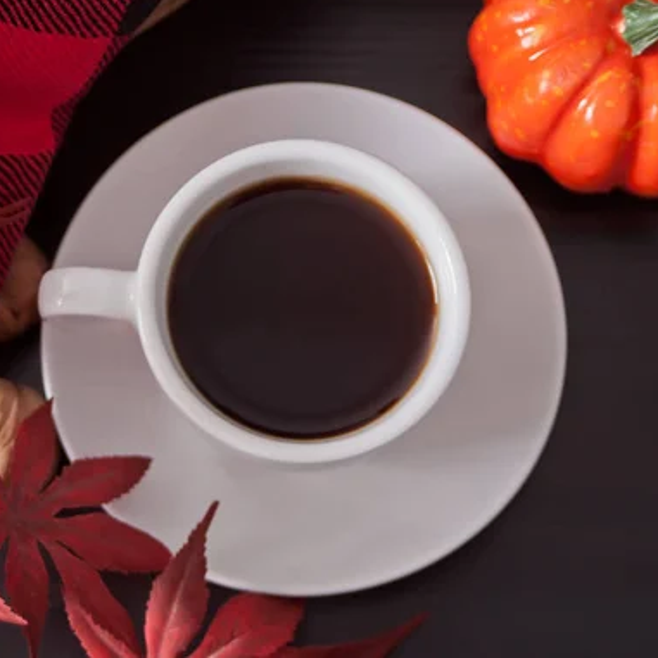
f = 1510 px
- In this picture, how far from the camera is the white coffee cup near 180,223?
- Approx. 40.7 centimetres
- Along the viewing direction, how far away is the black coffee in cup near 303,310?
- Approx. 43.4 centimetres
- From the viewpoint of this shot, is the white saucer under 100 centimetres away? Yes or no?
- Yes
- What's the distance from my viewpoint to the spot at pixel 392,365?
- Approx. 43.5 centimetres
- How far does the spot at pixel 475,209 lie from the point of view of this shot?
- Approx. 43.7 centimetres
